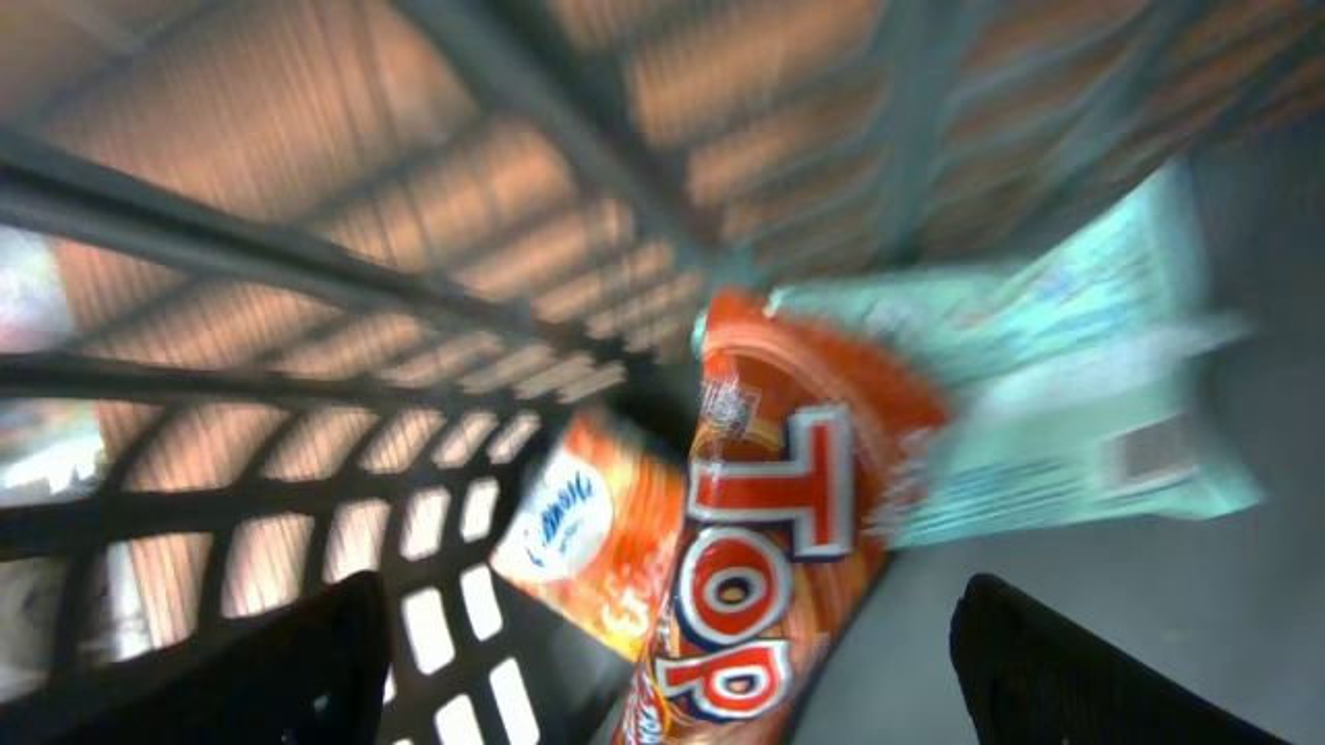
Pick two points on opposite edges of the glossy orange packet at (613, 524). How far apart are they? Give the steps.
Physical size ≈ 5.1 cm
Opposite edges: (559, 610), (656, 458)
Apparent size = √((656 - 559)² + (610 - 458)²) = 180 px
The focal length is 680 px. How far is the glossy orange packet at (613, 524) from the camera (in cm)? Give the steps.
Depth = focal length × physical size / apparent size = 680 × 5.1 / 180 = 19.3 cm
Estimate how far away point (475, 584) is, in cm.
20.0
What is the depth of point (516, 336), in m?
0.129
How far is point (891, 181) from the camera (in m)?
0.113
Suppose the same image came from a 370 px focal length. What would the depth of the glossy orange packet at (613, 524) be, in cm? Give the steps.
Depth = focal length × physical size / apparent size = 370 × 5.1 / 180 = 10.5 cm
